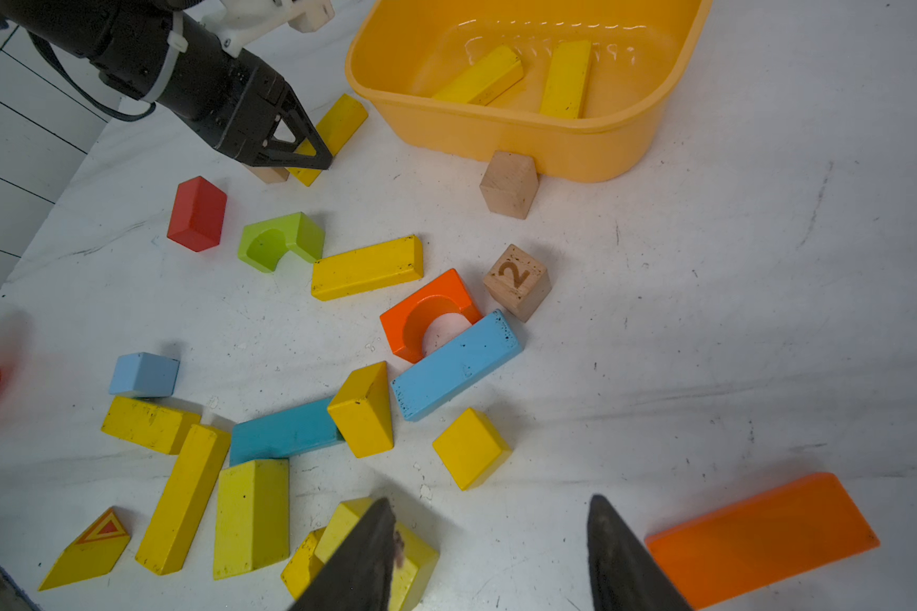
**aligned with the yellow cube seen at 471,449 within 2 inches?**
Nope

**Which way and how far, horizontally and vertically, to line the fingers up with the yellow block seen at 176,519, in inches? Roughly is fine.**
9 left, then 6 down

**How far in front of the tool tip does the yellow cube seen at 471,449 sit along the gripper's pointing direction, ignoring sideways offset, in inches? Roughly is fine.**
3

